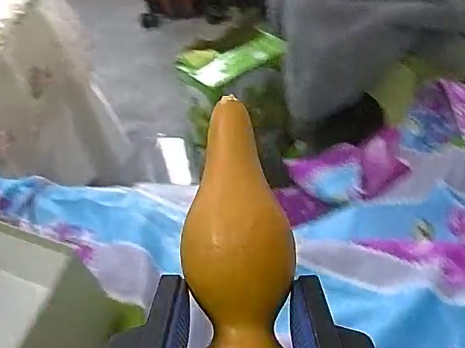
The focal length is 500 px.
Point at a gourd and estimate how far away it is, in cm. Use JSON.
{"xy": [236, 262], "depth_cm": 11.1}
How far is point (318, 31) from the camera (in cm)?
68.3
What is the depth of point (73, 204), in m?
0.555
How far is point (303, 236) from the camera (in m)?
0.617
